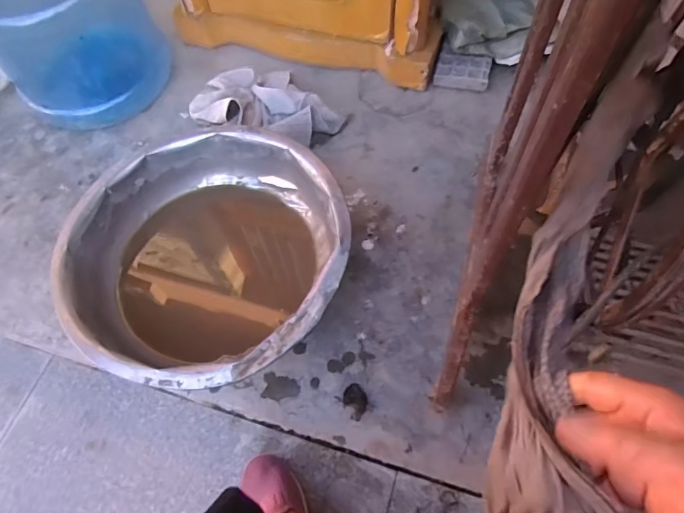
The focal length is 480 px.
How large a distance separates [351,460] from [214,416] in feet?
0.738

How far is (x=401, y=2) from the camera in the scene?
2.374ft

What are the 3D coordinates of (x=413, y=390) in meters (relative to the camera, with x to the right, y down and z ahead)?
(0.089, 0.168, 0.596)

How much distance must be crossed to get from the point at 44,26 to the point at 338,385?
0.634 metres

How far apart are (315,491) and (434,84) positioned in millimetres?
688

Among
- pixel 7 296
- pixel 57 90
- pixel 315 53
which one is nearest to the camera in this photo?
pixel 7 296

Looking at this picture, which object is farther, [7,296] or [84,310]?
[7,296]

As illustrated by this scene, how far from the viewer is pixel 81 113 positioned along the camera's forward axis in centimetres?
80.7

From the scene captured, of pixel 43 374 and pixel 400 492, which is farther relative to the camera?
pixel 43 374

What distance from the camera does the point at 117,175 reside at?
2.190 feet

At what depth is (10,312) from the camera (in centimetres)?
67.9

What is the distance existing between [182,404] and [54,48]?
1.859ft

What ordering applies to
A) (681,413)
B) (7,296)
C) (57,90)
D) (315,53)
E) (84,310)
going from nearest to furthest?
(681,413) → (84,310) → (7,296) → (57,90) → (315,53)

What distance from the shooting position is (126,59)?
0.793 meters

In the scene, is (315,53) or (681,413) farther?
(315,53)

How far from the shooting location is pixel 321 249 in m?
0.671

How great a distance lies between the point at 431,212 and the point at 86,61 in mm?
580

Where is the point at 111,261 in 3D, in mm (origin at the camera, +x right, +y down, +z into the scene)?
(-320, 6, 658)

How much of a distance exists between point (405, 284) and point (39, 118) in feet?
2.349

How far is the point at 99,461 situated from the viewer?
73.4 centimetres

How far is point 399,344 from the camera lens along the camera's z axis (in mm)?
624

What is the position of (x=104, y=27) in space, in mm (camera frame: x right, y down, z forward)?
(-370, -357, 740)

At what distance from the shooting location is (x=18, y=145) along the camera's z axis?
2.733ft
